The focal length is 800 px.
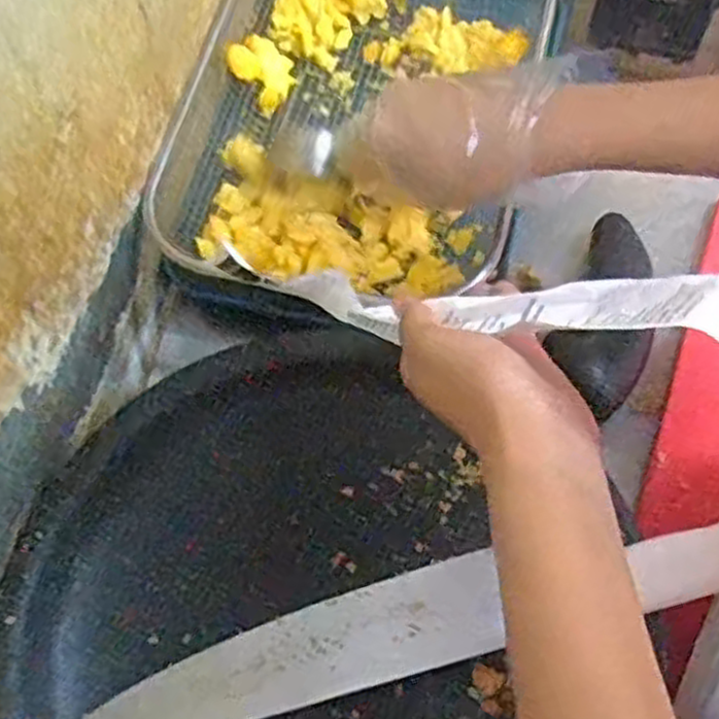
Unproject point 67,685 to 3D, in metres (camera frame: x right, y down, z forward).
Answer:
(-0.151, 0.170, 0.419)

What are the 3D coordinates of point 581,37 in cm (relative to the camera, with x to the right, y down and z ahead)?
(33.0, -47.4, 119.8)

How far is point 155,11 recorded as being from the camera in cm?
46.5

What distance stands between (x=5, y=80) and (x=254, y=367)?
0.594ft

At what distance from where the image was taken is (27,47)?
0.369 meters

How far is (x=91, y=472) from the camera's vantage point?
1.495ft

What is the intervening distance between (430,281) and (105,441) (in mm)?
213

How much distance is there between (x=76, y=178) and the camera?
0.423 metres

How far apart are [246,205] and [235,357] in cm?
11.9

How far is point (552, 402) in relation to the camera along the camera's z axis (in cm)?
31.3

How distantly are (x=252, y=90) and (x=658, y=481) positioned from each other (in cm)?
36.8

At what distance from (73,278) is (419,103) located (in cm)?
20.2

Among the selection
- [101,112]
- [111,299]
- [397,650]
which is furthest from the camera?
[111,299]

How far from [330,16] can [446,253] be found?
20.0 cm

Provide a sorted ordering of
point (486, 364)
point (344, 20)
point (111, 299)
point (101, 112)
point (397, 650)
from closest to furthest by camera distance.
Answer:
1. point (486, 364)
2. point (397, 650)
3. point (101, 112)
4. point (111, 299)
5. point (344, 20)

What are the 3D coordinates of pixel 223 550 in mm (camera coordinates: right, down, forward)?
(-76, 108, 453)

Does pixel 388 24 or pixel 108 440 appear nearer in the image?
pixel 108 440

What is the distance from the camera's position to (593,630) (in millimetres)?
265

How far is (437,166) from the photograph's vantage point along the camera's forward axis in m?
0.425

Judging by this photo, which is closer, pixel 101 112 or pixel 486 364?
pixel 486 364

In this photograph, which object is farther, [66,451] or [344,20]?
[344,20]

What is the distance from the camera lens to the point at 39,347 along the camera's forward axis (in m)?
0.419

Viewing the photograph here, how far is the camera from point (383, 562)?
442 mm
